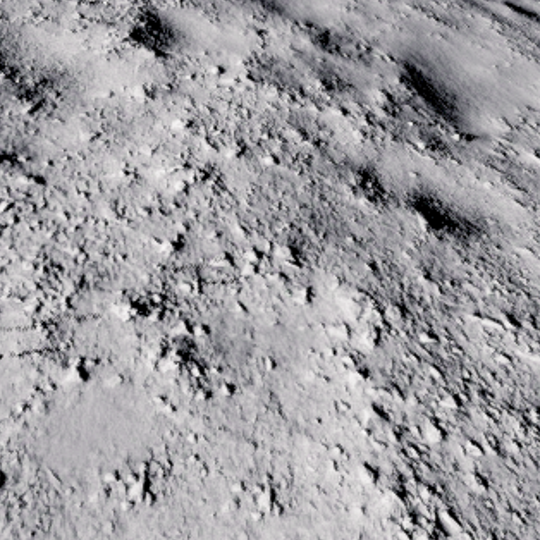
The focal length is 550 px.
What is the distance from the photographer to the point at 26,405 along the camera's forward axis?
1.96m

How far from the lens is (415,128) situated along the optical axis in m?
3.32

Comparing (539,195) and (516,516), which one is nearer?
(516,516)

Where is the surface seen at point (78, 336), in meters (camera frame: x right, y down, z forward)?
(-0.65, 0.21, 2.13)

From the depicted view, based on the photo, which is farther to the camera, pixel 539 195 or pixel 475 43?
pixel 475 43

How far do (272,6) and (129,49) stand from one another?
1406 millimetres

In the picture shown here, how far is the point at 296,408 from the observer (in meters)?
2.02

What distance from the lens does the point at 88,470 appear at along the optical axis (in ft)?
6.06

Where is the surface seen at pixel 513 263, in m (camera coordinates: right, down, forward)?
(1.21, -0.03, 2.61)

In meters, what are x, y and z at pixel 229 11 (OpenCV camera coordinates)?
(-0.31, -2.00, 4.06)

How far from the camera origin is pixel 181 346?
2.14m

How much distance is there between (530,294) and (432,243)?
51 centimetres

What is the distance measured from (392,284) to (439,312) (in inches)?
9.1

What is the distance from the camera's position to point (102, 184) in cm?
264

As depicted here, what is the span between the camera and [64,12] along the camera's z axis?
145 inches

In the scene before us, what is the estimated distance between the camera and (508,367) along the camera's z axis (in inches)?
87.3

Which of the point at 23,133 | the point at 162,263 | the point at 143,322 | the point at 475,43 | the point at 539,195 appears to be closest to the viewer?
the point at 143,322

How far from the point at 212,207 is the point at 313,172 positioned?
60 centimetres

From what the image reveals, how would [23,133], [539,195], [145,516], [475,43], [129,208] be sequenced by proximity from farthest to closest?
1. [475,43]
2. [539,195]
3. [23,133]
4. [129,208]
5. [145,516]

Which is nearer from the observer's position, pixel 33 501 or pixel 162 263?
pixel 33 501

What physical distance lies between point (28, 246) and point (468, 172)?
7.47ft

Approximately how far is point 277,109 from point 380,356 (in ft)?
5.65

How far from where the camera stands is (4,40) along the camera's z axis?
3365mm
